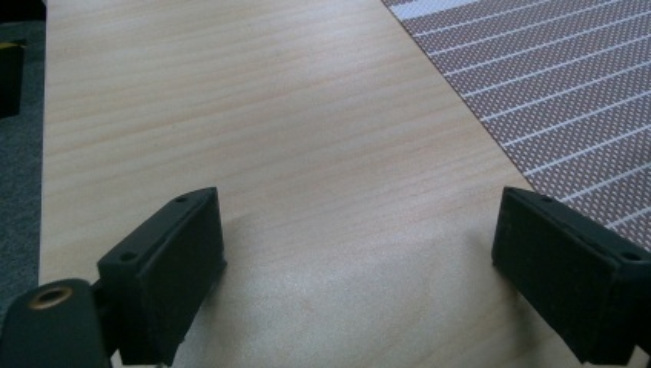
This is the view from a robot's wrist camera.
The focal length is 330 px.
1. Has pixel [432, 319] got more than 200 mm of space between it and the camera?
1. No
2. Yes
1
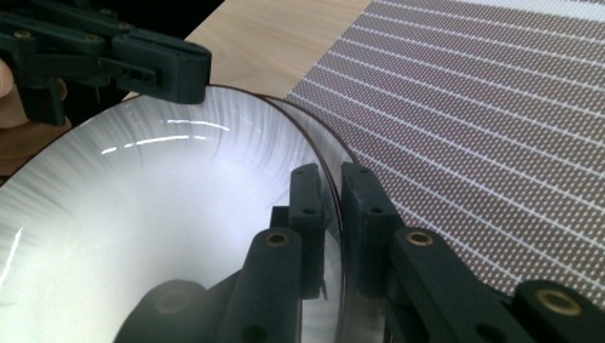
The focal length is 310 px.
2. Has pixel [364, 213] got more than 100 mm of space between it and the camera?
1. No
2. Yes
1
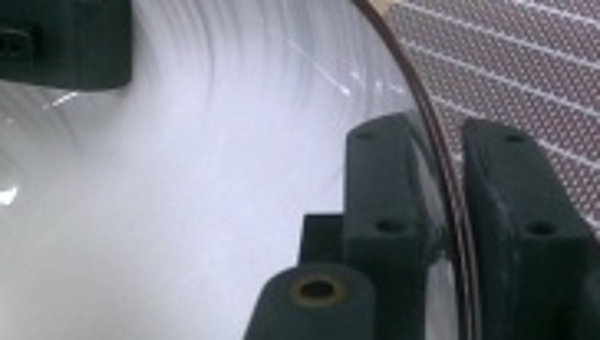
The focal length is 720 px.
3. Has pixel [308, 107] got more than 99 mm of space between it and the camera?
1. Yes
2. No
1
